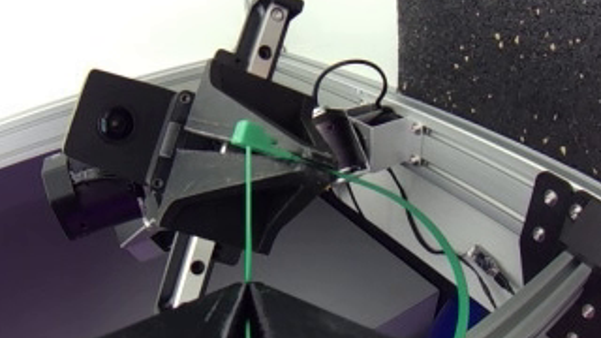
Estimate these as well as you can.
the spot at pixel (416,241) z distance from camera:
59.2 centimetres.
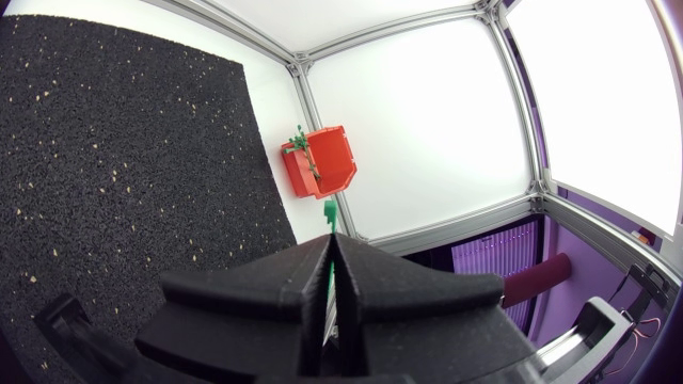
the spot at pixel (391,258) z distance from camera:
6.5 centimetres.
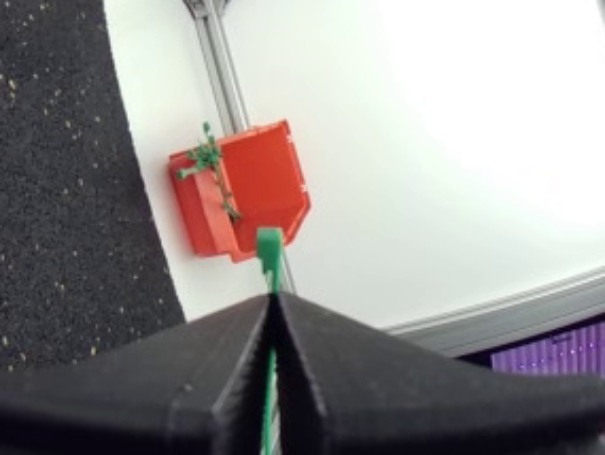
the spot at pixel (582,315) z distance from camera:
80.2 centimetres.
